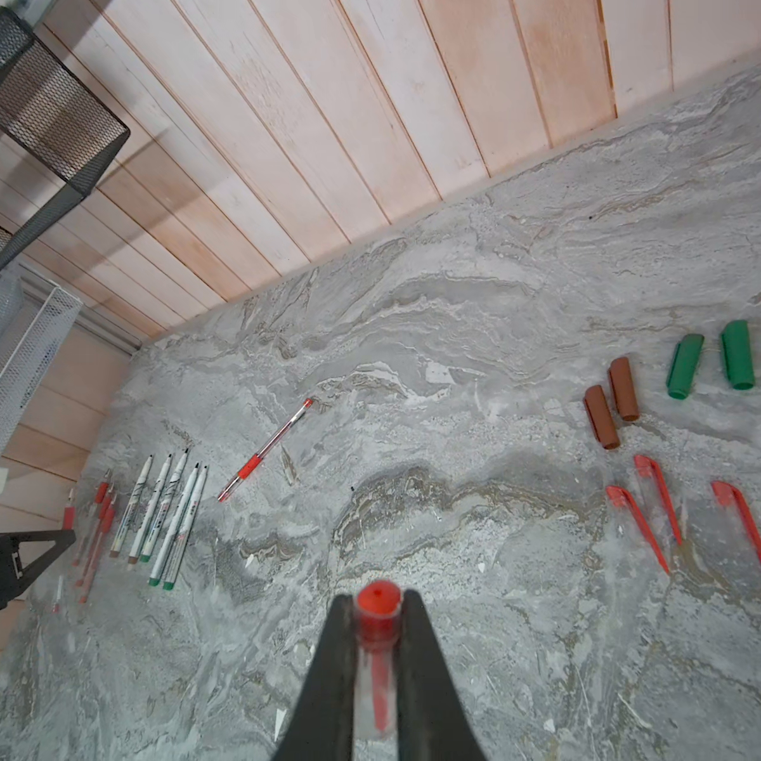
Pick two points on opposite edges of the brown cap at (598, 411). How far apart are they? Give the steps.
Actual size ≈ 4.2 cm
Opposite edges: (591, 387), (610, 448)
Size in pixels = √((610 − 591)² + (448 − 387)²) = 64 px
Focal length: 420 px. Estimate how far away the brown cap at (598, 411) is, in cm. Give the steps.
Distance from the camera = focal length × actual size ÷ size in pixels = 420 × 4.2 ÷ 64 = 27.6 cm
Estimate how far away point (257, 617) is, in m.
0.385
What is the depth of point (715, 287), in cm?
29.5
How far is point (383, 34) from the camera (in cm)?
42.0
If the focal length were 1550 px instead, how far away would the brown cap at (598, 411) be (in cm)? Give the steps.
Distance from the camera = focal length × actual size ÷ size in pixels = 1550 × 4.2 ÷ 64 = 101.7 cm
